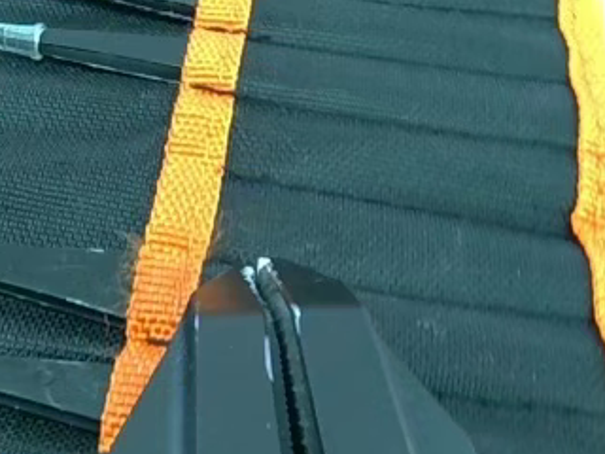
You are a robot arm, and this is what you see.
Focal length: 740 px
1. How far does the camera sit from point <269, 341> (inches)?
Somewhere near 2.9in.
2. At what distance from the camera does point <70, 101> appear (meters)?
It's about 0.124m away.
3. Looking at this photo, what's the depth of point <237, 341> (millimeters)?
Depth: 73mm.
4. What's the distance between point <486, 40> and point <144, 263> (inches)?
Close to 3.0in.
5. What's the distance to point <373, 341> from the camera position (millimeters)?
The depth is 75mm.
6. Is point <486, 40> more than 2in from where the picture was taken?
Yes.
